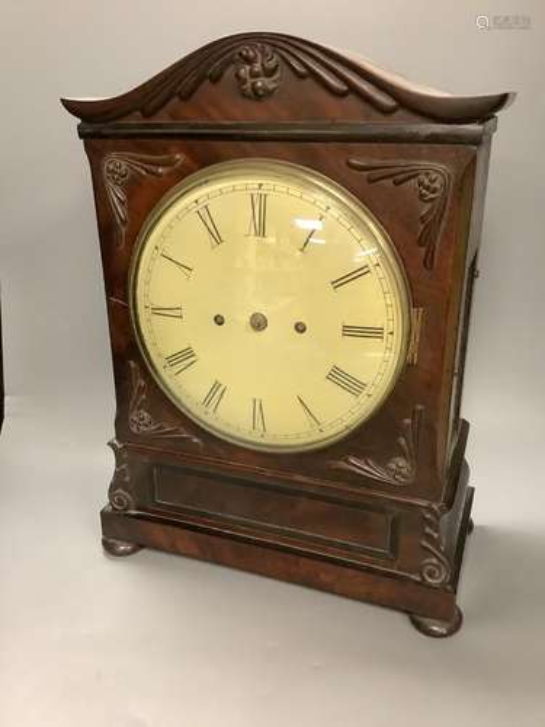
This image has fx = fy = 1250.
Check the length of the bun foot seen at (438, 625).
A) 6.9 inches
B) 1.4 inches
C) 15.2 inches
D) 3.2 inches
B
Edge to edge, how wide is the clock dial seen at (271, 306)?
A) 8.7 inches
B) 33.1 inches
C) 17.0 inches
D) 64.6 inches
A
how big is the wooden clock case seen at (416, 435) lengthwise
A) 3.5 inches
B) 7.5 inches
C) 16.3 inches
C
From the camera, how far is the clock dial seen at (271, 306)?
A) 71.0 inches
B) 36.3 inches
B
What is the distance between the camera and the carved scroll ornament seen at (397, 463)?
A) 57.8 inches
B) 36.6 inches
B
